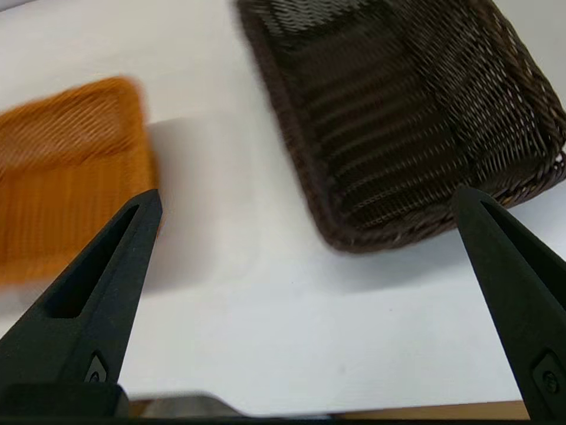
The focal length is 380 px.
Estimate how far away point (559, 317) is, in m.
0.074
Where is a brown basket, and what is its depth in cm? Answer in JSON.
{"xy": [420, 113], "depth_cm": 38.6}
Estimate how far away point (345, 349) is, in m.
0.352
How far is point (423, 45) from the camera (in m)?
0.386
